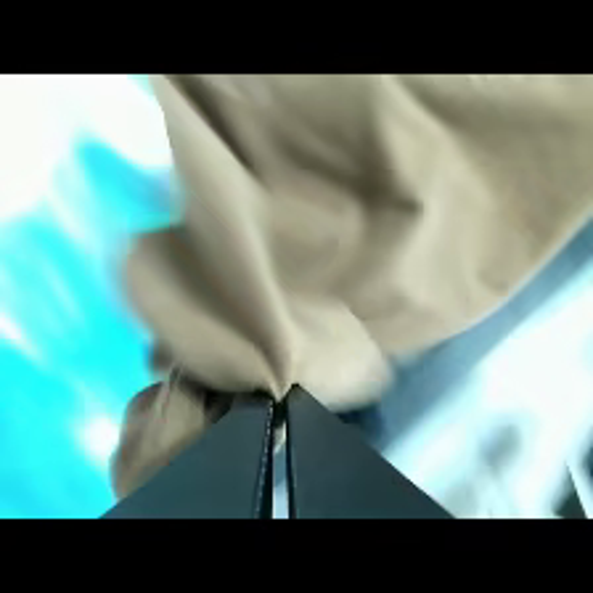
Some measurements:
Tell me the distance from the viewpoint to the spot at (432, 446).
Answer: It's 535 mm away.
Along the viewing direction, how far away is the spot at (477, 390)?
Answer: Its depth is about 571 mm.
Find the distance between the spot at (522, 493) and the camera.
Answer: It's 573 mm away.
What distance separates the spot at (522, 493) from the spot at (477, 390)?
Answer: ~102 mm
From this vantage point, how far off is the spot at (104, 136)?
Answer: I'd estimate 371 mm.
Tell me how far into the scene the spot at (46, 456) sits, measured from the camera.
Answer: About 348 mm from the camera.
Which is farther out, the spot at (493, 432) or the spot at (27, 170)?
Answer: The spot at (493, 432) is farther.
Give the 3D distance separating the spot at (27, 170) and the spot at (432, 446).
Answer: About 379 mm, straight-line.
